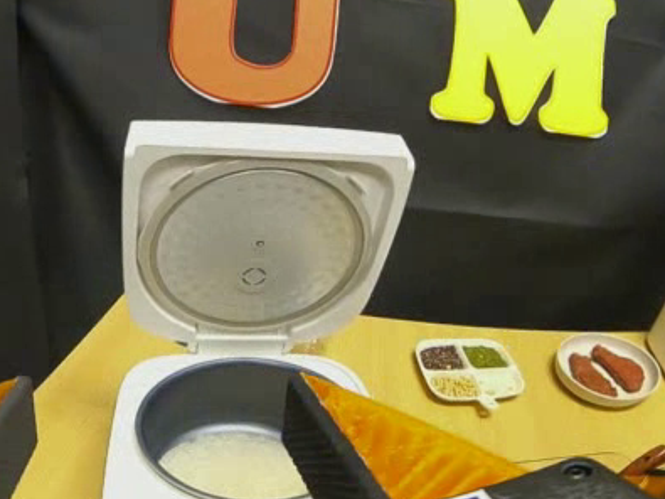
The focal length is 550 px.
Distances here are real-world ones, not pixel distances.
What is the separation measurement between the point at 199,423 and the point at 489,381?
0.433 meters

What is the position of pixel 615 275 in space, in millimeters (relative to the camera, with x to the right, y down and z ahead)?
(599, 90, 1020)

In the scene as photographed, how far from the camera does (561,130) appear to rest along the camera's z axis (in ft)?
2.990

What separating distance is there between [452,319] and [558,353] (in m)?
0.264

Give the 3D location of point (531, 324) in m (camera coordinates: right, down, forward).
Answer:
(0.417, 0.186, 1.058)

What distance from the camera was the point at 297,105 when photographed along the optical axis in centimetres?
88.4

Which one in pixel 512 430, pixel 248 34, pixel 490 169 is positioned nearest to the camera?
pixel 512 430

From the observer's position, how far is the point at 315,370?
543 millimetres

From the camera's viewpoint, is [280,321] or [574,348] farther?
[574,348]

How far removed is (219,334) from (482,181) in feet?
1.979

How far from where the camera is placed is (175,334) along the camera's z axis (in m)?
0.519

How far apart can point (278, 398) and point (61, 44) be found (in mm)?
745

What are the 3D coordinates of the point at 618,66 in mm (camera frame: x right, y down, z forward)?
(562, -336, 855)

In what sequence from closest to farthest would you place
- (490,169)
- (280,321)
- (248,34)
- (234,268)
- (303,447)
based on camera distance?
(303,447), (234,268), (280,321), (248,34), (490,169)

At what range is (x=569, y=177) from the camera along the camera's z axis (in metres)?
0.934

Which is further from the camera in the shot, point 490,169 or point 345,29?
point 490,169

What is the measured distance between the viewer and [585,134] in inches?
35.86

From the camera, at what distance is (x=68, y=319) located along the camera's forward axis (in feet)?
3.377

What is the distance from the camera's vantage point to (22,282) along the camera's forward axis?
2.985 feet

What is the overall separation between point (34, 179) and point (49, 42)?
0.974ft

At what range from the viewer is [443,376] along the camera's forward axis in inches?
30.09

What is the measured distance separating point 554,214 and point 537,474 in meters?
0.952

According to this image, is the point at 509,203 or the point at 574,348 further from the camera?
the point at 509,203
